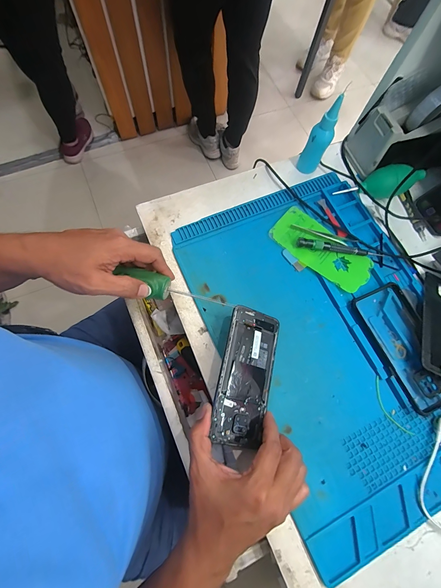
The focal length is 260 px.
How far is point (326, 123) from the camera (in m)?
0.386
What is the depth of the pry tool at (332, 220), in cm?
42.6
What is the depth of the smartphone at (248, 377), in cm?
33.0
